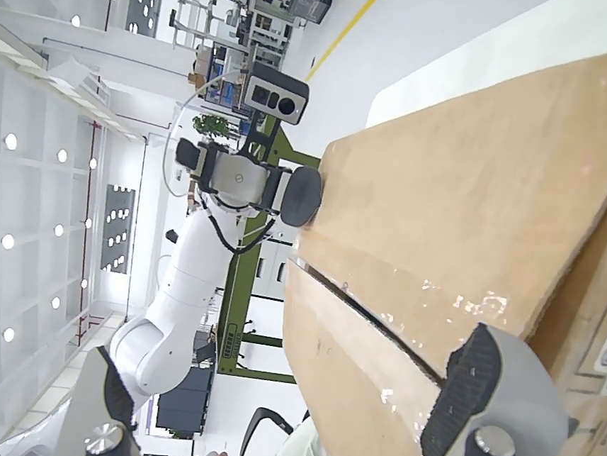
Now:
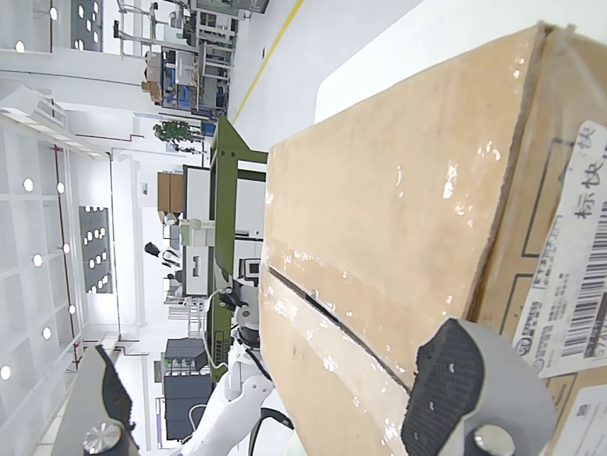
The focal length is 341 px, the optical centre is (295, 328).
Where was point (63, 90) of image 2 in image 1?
[111, 69]
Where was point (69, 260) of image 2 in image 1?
[89, 235]
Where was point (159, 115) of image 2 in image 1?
[201, 108]
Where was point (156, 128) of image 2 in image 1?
[196, 119]
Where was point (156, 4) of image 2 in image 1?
[215, 0]
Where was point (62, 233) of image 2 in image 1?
[87, 208]
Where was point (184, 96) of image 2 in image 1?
[228, 93]
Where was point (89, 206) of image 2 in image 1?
[117, 186]
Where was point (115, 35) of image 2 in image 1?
[170, 24]
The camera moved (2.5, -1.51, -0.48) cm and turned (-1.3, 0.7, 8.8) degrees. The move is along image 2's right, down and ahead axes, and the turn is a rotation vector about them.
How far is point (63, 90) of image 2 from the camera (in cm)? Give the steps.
Match in image 1: (111, 69)
Lens distortion: too large to triangulate
Estimated depth ~ 514.0 cm
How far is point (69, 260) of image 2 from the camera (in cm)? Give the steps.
Match in image 1: (89, 235)
Lens distortion: small
Without the rotation = (89, 235) rotated by (1.3, -0.7, -8.8) degrees = (70, 259)
Parallax in x = 70 - 69 = 1 px, too small to triangulate
Estimated depth ~ 644.9 cm
